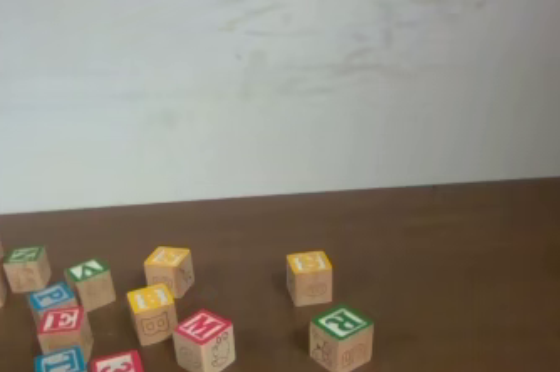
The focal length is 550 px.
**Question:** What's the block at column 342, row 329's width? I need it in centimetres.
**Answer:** I'd put it at 4.7 centimetres.

